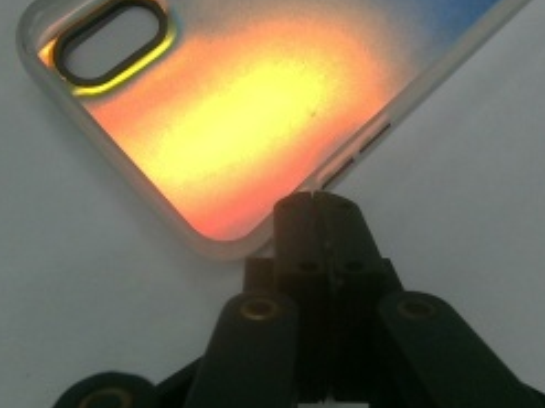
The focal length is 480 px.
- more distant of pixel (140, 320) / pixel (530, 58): Pixel (530, 58)
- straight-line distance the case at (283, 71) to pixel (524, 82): 6.6cm
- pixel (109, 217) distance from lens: 11.2cm
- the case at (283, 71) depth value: 12.3cm
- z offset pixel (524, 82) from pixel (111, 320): 2.3cm
